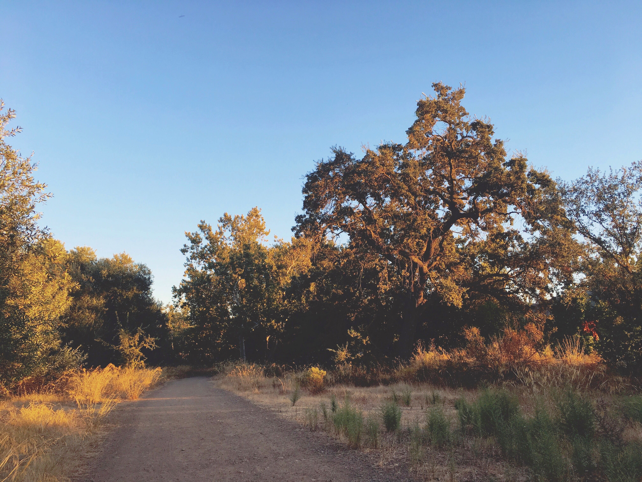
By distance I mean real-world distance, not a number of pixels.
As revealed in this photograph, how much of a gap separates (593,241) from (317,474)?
12295 mm

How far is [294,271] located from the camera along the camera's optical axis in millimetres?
36531

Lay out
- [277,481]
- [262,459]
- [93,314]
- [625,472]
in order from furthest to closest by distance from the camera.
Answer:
[93,314], [262,459], [277,481], [625,472]

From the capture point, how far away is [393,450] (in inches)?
230

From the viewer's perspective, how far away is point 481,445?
5.72m

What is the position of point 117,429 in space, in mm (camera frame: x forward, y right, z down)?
(8719, -4583, 4242)

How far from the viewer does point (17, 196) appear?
8.88 meters

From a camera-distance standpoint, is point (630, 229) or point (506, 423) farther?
point (630, 229)

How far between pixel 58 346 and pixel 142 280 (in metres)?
22.9

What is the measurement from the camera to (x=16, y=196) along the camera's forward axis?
29.2ft

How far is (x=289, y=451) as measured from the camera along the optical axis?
20.3 ft

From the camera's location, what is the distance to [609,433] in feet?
16.8

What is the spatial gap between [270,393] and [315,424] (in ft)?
24.5

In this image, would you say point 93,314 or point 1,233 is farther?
point 93,314

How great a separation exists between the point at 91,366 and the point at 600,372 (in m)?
26.8

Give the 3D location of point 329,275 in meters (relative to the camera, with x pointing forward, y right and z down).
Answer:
(21.69, 0.50, 1.95)

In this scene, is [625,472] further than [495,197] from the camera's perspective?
No

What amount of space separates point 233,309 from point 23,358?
27.4 meters

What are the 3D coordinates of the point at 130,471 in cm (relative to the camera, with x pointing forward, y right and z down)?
(541, -266, 323)

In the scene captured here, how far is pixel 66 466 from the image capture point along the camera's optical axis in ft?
17.9

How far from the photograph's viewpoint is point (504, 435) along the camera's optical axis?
557 cm

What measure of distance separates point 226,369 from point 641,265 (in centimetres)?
2459

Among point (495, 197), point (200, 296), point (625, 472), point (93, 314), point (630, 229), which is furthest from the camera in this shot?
point (200, 296)
